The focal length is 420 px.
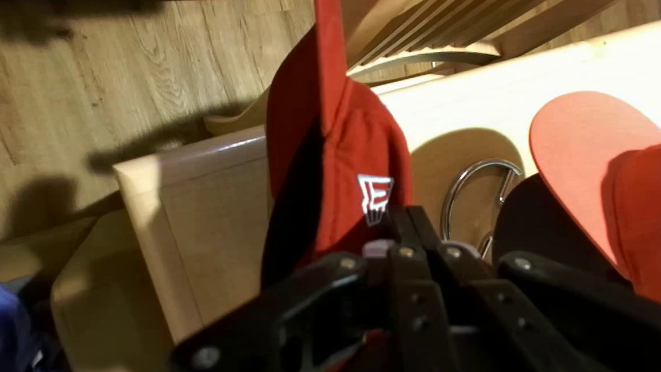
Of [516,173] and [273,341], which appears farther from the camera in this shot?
[516,173]

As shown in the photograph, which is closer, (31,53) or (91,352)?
(91,352)

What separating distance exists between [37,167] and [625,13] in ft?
7.49

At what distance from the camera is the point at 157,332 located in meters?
0.41

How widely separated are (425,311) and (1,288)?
57.7 centimetres

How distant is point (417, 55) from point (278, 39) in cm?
61.5

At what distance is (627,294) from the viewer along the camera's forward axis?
107mm

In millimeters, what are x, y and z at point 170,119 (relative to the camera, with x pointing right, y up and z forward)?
(-415, 173, 1089)

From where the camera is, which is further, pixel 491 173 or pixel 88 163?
pixel 88 163

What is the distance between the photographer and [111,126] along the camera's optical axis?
1038 mm

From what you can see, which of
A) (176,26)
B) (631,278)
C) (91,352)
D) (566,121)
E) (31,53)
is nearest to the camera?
(631,278)

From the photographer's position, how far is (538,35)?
2.275 ft

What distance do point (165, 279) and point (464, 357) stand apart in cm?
29.8

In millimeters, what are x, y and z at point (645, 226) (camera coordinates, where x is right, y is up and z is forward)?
(191, -24, 257)

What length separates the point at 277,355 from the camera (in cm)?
9.0

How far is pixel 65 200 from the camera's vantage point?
3.291 feet

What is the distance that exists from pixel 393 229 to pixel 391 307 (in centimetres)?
5.3

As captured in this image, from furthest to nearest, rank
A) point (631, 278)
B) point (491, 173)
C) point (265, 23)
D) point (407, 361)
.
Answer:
point (265, 23), point (491, 173), point (631, 278), point (407, 361)

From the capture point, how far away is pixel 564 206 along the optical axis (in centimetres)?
27.7

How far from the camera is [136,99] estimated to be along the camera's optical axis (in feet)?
3.47

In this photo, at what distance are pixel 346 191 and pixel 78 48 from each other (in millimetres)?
1082

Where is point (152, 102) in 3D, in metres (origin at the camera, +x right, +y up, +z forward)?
(-0.454, 0.214, 1.073)

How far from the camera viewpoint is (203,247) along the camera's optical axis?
34.1 centimetres
